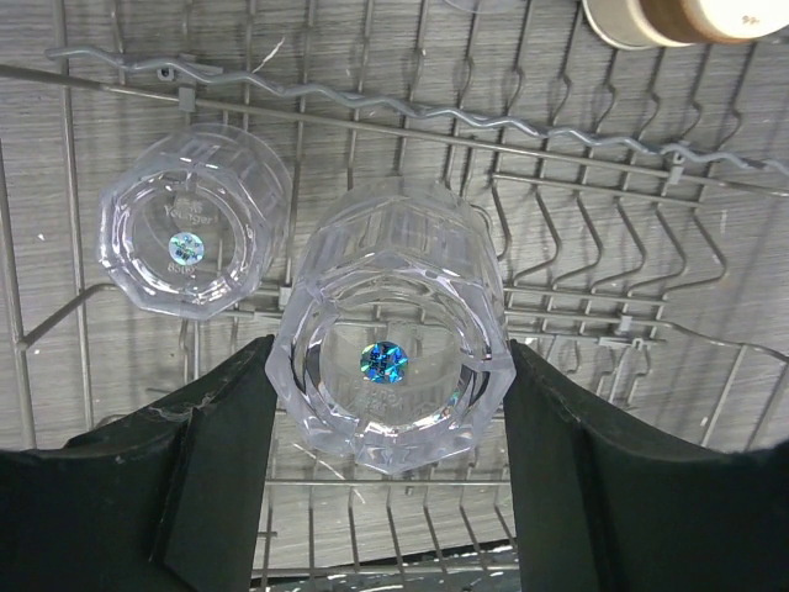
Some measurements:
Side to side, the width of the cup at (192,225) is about 6.4 centimetres.
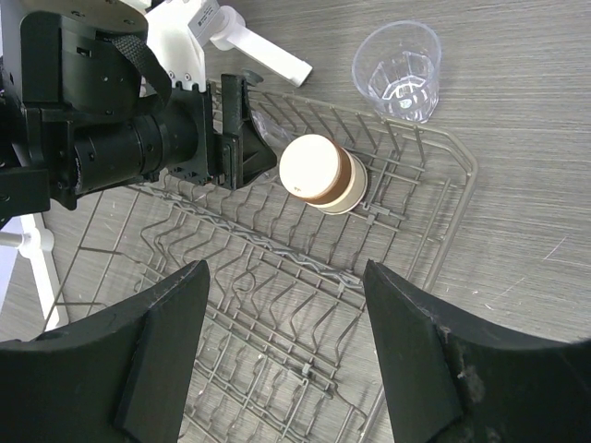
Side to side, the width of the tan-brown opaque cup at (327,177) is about 6.3 centimetres.
